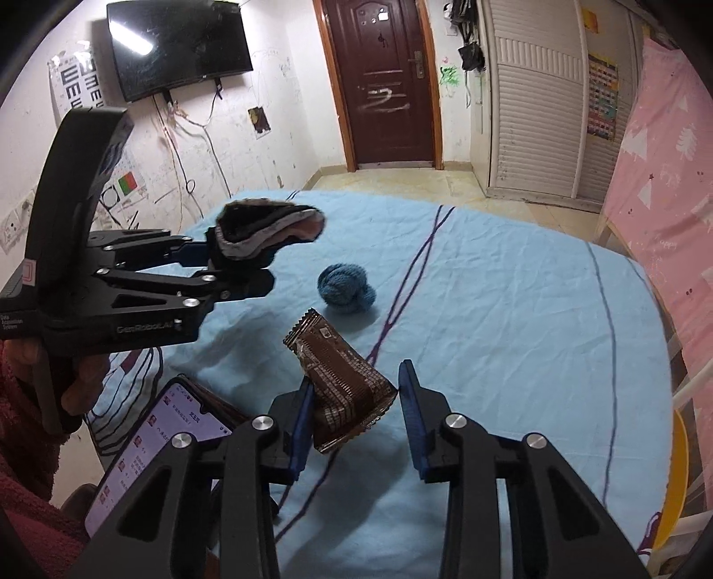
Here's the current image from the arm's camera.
> Would the blue cloth @ (342, 286) go between two walls 0.024 m apart? Answer yes or no.
No.
> What's the depth to the blue cloth @ (342, 286)? Roughly is fine. Reply in plain English.
Estimated at 0.18 m.
> Now find how far the brown wrapper @ (352, 397) is from the blue cloth @ (342, 286). Roughly is fine. Reply in plain English.
Looks like 0.09 m.
